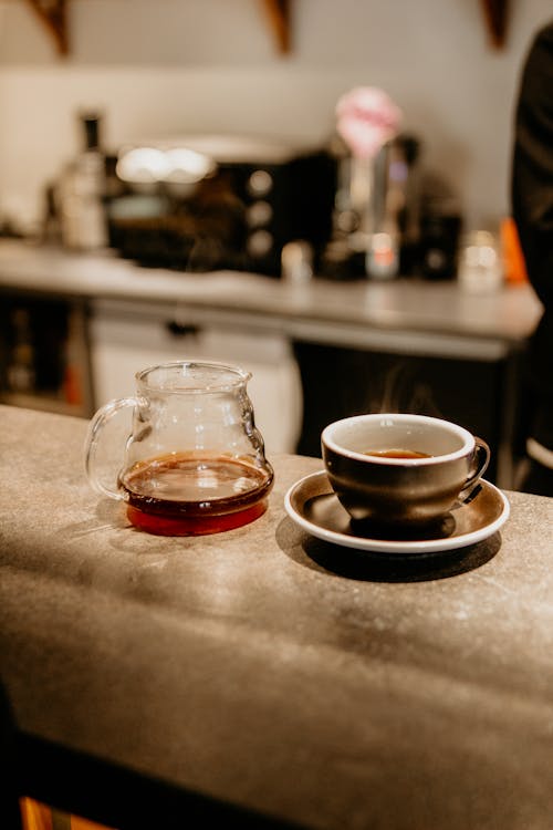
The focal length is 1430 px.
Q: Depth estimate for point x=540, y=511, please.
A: 1222 millimetres.
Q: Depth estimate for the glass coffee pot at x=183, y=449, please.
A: 1211 millimetres.
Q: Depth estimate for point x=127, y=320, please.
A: 2382 millimetres.
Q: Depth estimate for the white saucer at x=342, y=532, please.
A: 1148 millimetres.
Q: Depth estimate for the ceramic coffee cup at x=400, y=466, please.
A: 1108 millimetres.
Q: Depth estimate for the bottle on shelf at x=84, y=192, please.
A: 2700 millimetres.
